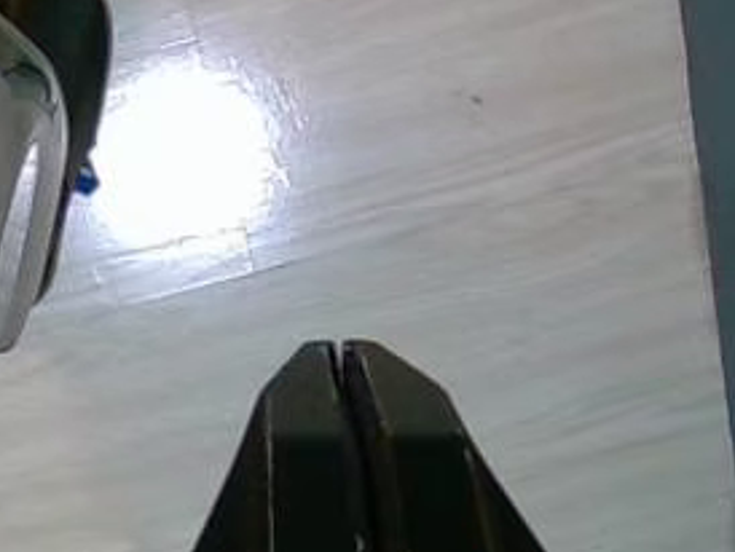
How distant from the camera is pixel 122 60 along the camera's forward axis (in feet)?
1.896

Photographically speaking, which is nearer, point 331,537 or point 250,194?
point 331,537

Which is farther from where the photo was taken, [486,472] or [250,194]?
[250,194]

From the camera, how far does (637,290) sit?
2.173 feet

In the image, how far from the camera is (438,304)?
64.8 centimetres

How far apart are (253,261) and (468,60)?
0.166m

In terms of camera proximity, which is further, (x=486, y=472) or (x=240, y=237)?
(x=240, y=237)

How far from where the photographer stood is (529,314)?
65.8 centimetres

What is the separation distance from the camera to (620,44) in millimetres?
623

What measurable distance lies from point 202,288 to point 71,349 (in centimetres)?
8.5

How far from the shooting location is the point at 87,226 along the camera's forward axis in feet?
1.983

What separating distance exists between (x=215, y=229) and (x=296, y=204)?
0.048m

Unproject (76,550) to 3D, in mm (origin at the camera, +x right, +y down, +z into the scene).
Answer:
(-181, 171, 665)

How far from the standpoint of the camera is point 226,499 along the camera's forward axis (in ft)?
0.278

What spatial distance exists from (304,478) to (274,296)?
0.552 metres

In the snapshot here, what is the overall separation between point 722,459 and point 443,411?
654 millimetres

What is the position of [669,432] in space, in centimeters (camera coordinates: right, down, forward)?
(18.2, 9.5, 68.9)

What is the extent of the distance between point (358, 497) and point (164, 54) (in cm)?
52.9

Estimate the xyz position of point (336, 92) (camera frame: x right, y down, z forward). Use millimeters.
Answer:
(-18, -102, 602)

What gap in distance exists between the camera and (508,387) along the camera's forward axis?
668mm

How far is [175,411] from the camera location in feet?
2.100
